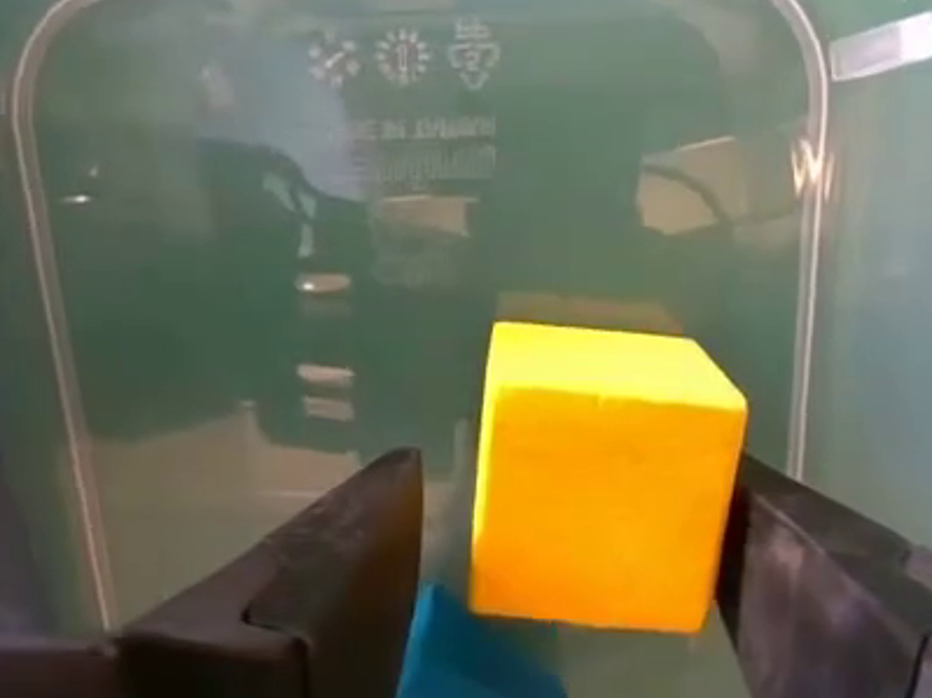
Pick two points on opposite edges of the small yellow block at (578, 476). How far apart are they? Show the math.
Real size ≈ 3.0 cm
Edges: (479, 467), (731, 490)
Apparent size = √((731 - 479)² + (490 - 467)²) = 253 px
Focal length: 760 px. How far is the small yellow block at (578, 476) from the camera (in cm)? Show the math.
Depth = focal length · real size / apparent size = 760 · 3.0 / 253 = 9.0 cm
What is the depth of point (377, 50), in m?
0.108
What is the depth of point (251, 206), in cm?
11.5
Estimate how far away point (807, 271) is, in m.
0.115
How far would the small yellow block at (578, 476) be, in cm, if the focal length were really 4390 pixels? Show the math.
Depth = focal length · real size / apparent size = 4390 · 3.0 / 253 = 52.1 cm
